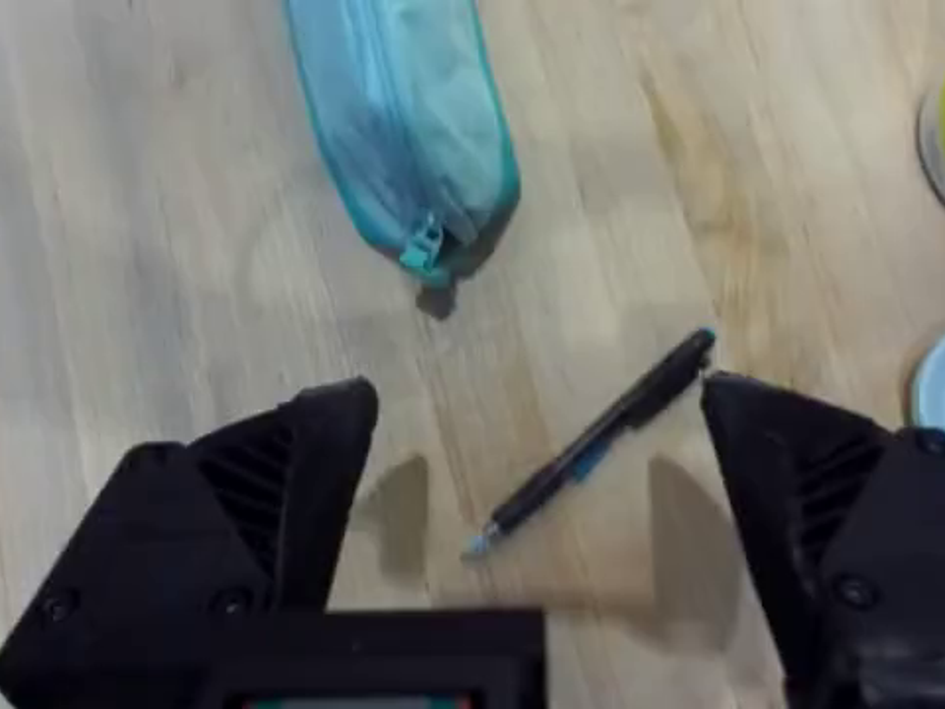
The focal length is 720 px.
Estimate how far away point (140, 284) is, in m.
0.314
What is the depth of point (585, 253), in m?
0.336
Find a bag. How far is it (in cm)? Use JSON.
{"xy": [410, 125], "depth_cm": 24.8}
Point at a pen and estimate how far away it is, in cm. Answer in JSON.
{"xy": [658, 386], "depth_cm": 32.0}
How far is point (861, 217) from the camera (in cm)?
35.3
